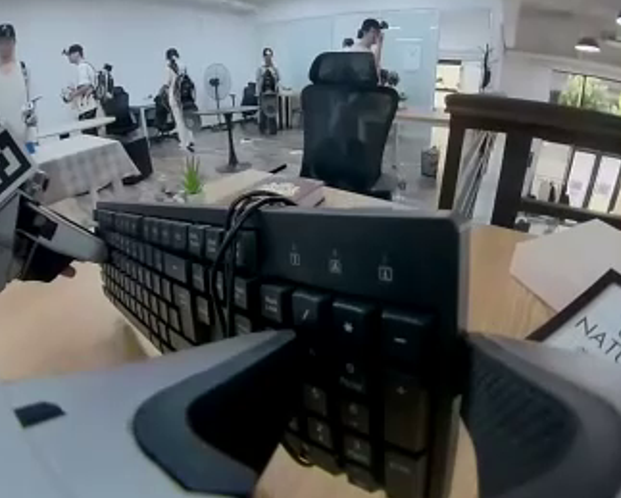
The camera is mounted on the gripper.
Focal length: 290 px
In terms of depth, which comes first from the camera: the spot at (612, 323) or the spot at (358, 83)?
Answer:
The spot at (612, 323).
In terms of depth, which comes first from the camera: the spot at (529, 447) or the spot at (550, 27)?
Answer:
The spot at (529, 447).
In terms of depth, which comes first from the camera: the spot at (558, 162) or the spot at (300, 268)?
Answer:
The spot at (300, 268).
How far from the camera would you say the spot at (231, 37) is?
Answer:
About 17.5 feet.
What's the as-the-crow-flies distance from the spot at (558, 162) to the spot at (612, 323)?
Answer:
About 20.9 feet.
How distant is the spot at (300, 268) from the spot at (529, 447)?
Answer:
About 0.3 feet.
Between the spot at (358, 83) and the spot at (231, 37), what's the distance?
Answer:
About 19.4 feet.
